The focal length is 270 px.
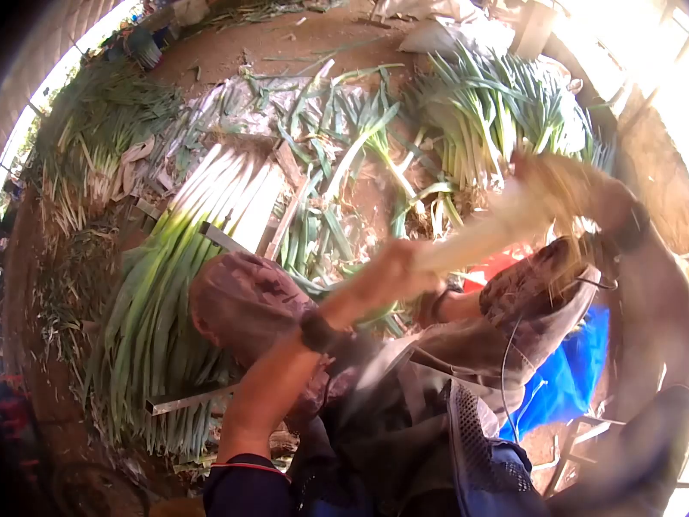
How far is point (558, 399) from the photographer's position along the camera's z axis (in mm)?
517

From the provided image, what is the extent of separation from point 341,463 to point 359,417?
0.439 feet

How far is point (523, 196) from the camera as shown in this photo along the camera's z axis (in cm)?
15.7

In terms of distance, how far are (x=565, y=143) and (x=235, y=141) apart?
1083 millimetres

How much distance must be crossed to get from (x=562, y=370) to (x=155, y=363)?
1096 millimetres

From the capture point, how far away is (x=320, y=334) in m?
0.301

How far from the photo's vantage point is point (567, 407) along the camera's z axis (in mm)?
510

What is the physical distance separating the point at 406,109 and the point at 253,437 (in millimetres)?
1235

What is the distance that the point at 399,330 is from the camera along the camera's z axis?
2.424 ft

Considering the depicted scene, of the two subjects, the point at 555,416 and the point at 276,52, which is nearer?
the point at 555,416

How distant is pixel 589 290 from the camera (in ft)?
0.980

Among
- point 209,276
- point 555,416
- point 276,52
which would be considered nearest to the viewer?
point 209,276

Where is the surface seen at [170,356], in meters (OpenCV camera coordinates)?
(-0.373, 0.202, 0.443)

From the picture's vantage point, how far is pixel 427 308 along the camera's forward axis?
0.778m

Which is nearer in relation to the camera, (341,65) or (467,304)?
(467,304)

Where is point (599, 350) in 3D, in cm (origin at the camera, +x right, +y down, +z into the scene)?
(87.6, 32.0, 54.9)

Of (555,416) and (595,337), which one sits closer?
(555,416)

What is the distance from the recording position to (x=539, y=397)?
548mm

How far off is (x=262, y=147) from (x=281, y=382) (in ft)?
1.841

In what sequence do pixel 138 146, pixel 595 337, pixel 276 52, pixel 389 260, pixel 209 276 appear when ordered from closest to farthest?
pixel 389 260, pixel 209 276, pixel 595 337, pixel 138 146, pixel 276 52

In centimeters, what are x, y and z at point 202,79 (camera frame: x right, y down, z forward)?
(-105.8, -127.6, 136.8)

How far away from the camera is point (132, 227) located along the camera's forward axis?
1118mm

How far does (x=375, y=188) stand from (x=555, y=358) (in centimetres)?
86.5
